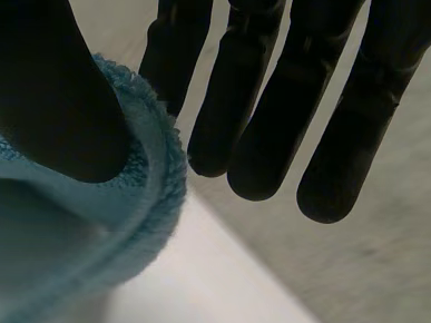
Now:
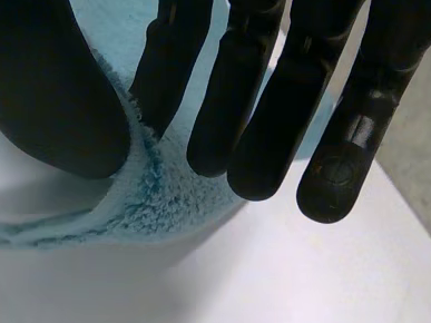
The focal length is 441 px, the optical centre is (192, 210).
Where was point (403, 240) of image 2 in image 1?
out of view
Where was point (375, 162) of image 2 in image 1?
[303, 310]
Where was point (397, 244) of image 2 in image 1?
out of view
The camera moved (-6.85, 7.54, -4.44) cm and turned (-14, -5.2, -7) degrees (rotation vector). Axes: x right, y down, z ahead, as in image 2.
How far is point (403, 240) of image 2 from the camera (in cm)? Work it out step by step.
In image 1: out of view, so can't triangulate
Estimated depth ~ 49.4 cm
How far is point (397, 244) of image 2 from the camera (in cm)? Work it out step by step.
In image 1: out of view, so can't triangulate
Estimated depth ~ 47.2 cm
